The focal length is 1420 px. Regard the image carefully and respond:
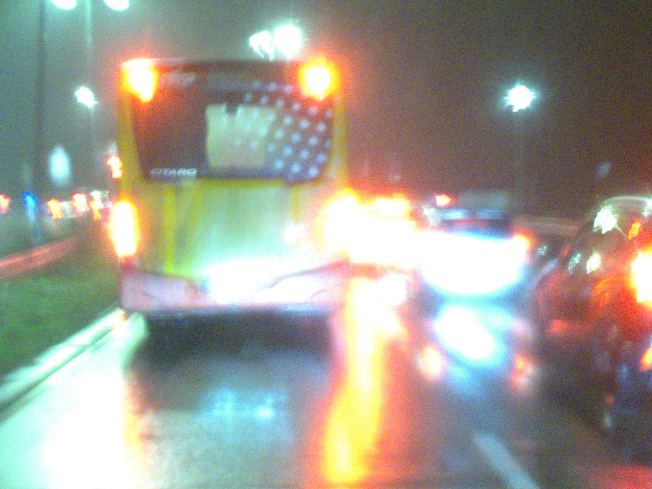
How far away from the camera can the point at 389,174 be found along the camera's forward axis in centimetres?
6939

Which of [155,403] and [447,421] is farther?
[155,403]

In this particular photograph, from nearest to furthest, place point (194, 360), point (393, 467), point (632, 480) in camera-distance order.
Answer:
point (632, 480) → point (393, 467) → point (194, 360)

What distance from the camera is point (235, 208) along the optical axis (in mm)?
15006

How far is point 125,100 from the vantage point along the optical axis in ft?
49.0

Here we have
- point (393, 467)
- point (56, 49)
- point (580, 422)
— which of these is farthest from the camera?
point (56, 49)

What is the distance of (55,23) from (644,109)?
3762cm

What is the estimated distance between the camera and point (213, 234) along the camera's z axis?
15.0 metres

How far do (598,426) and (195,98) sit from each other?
6750 millimetres

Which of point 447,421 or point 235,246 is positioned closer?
point 447,421

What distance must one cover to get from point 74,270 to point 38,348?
1210cm

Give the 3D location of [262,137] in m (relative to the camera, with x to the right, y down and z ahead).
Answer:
(-0.68, -1.13, 15.02)

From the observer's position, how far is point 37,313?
745 inches

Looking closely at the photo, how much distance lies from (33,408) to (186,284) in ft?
13.9

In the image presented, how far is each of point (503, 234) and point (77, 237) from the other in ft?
35.7

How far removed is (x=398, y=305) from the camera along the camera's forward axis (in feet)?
96.1

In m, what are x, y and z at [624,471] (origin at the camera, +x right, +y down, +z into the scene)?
(1.72, 1.30, 8.17)

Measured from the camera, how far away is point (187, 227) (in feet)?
49.2

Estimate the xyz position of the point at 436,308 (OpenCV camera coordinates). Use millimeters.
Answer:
(1690, 967, 21630)

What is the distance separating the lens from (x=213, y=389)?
1501 centimetres

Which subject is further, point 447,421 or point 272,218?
point 272,218

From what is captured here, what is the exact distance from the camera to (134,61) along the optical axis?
1493cm

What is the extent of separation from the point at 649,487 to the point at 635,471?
0.37m
